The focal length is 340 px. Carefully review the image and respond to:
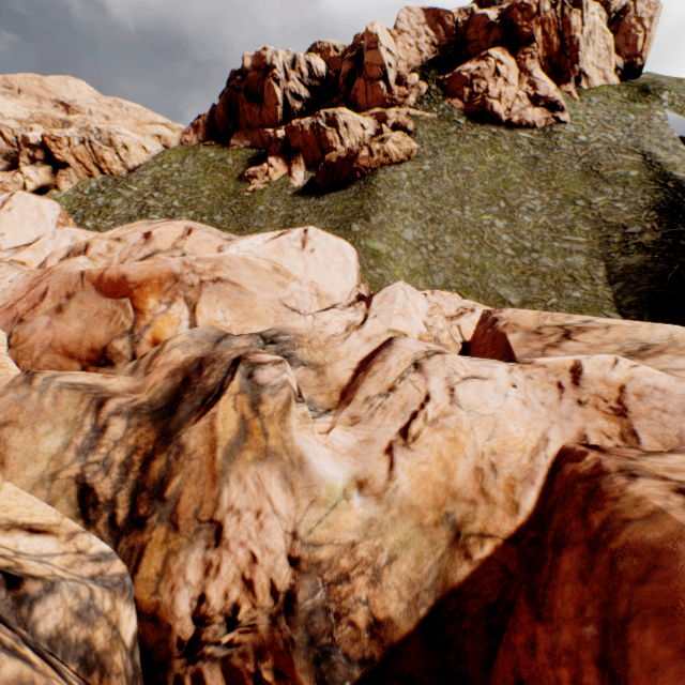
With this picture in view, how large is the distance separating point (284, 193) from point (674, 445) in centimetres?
4028

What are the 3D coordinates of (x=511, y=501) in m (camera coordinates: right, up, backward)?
(2.85, -2.69, -5.79)

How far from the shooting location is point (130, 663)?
15.9ft

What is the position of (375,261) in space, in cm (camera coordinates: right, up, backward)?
(263, 651, -2761)

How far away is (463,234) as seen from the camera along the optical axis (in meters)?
30.8

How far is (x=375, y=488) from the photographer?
625 cm

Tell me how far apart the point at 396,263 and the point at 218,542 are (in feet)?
81.9

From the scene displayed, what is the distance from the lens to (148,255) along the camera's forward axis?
12.3m

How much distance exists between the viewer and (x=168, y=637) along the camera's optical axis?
5199mm

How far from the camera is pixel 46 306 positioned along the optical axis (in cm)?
932

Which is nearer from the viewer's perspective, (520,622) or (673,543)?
(673,543)

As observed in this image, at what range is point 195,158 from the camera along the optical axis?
156 feet

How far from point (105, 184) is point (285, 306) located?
48.5m

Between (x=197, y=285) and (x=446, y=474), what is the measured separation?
749 centimetres

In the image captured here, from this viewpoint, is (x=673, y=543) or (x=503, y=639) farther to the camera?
(x=503, y=639)

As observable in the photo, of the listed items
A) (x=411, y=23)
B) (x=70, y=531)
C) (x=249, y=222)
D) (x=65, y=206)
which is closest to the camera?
(x=70, y=531)

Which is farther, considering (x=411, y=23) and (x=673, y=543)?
(x=411, y=23)

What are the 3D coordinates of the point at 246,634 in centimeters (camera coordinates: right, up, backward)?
(-146, -446, -523)

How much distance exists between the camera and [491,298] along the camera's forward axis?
26.4m

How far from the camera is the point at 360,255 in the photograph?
27.9m

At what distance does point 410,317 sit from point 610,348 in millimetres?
5453

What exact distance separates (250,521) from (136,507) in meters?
2.09

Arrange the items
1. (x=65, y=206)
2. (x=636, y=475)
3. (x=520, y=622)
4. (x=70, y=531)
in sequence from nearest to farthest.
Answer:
(x=520, y=622) < (x=636, y=475) < (x=70, y=531) < (x=65, y=206)
